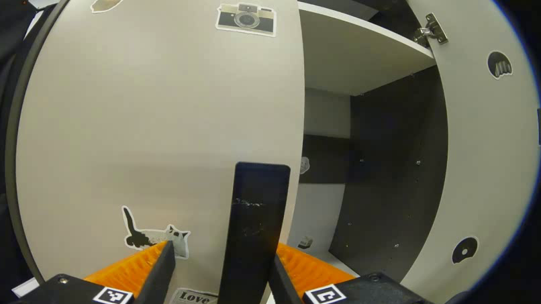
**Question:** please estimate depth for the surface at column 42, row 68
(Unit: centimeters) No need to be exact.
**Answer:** That's 10 cm.

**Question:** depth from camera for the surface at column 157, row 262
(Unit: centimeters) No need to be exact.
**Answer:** Looks like 10 cm.

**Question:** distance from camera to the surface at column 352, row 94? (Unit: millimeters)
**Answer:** About 467 mm from the camera.

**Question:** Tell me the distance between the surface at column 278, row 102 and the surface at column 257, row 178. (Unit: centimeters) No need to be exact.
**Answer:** Around 7 cm, point to point.

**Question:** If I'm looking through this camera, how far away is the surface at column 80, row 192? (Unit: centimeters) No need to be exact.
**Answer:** Estimated at 12 cm.

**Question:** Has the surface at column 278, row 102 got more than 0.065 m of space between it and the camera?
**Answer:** Yes.

